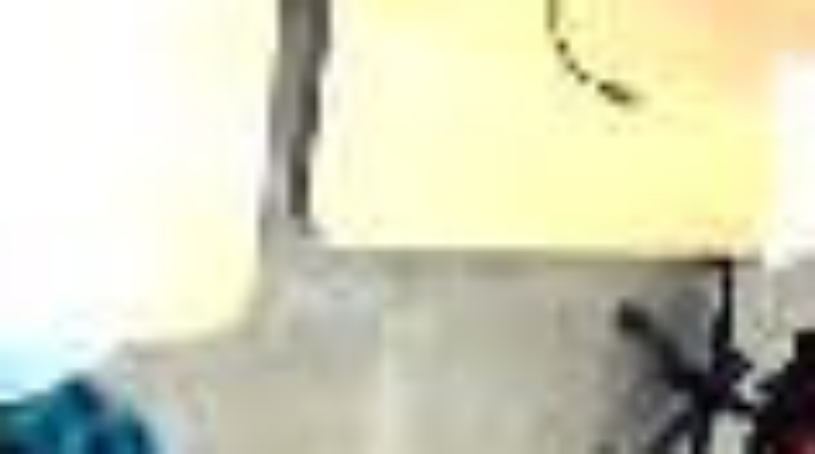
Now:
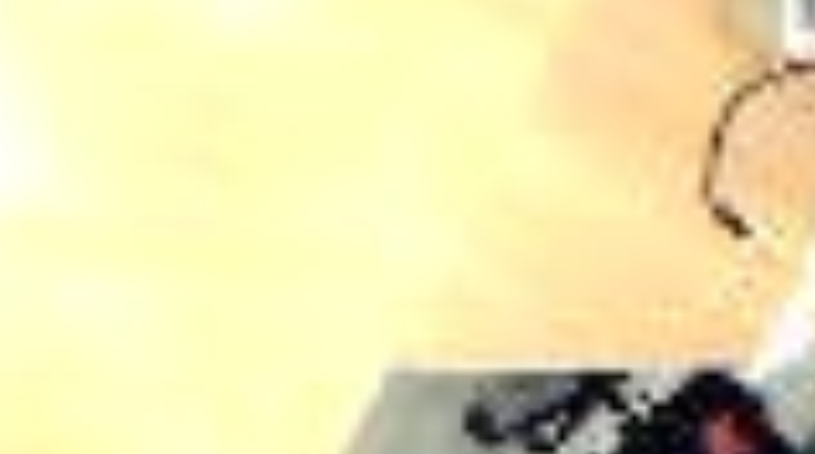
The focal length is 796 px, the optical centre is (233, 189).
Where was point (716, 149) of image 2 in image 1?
[559, 31]
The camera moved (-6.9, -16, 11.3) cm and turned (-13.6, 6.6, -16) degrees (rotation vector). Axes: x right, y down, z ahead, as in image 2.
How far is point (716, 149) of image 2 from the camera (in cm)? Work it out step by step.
Same point in image 1: (559, 31)
Lens distortion: too large to triangulate
Depth ≈ 41.6 cm
